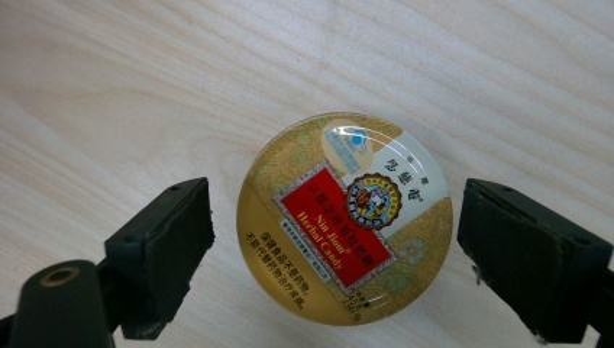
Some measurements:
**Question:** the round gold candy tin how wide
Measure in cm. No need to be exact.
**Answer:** 7 centimeters

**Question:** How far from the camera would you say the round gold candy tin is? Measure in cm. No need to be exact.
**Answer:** 10 centimeters

